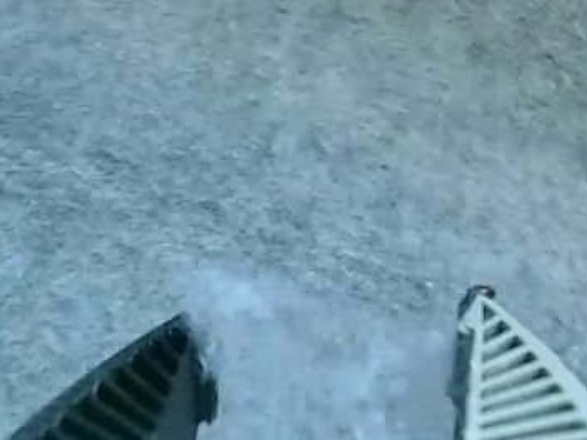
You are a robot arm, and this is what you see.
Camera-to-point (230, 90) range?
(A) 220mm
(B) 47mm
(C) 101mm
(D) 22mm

(A)

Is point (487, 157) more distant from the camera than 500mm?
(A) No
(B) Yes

(A)

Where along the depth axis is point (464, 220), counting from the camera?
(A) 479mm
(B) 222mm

(B)

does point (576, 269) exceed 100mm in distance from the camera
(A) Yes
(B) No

(A)

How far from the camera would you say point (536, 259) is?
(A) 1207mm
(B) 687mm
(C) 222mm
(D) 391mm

(C)

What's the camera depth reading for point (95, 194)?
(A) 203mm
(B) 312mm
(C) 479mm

(A)

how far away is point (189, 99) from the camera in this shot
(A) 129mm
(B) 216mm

(B)

